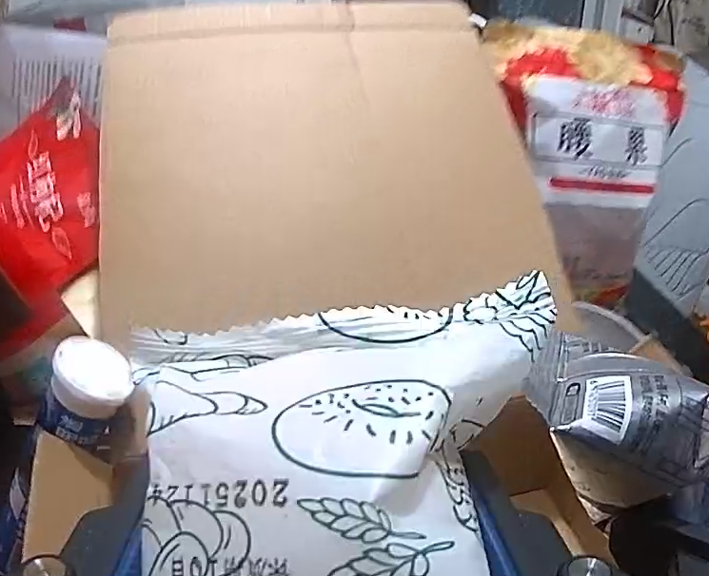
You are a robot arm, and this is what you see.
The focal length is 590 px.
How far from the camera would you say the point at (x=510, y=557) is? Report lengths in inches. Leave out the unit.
3.1

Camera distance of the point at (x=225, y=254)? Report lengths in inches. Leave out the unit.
10.2

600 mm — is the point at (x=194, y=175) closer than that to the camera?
yes

